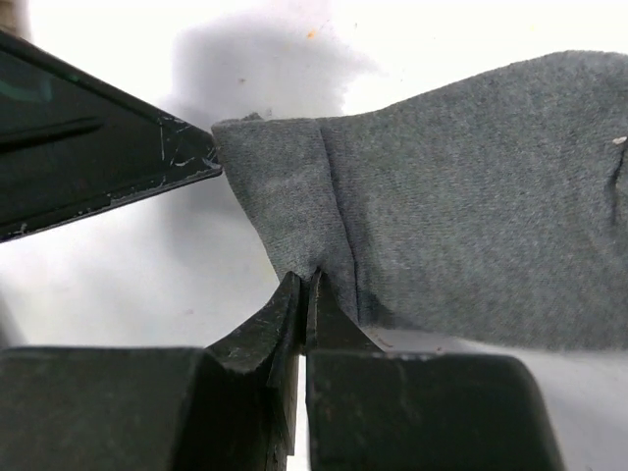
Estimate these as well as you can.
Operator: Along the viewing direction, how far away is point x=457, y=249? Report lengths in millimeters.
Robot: roughly 132 mm
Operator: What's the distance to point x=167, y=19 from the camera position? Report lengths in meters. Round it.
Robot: roughly 0.23 m
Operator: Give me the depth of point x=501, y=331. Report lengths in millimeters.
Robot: roughly 127 mm
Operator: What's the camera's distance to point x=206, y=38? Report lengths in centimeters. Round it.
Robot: roughly 21 cm
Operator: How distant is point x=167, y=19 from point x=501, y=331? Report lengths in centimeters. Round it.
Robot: roughly 24 cm
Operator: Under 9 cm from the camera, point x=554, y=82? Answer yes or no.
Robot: no
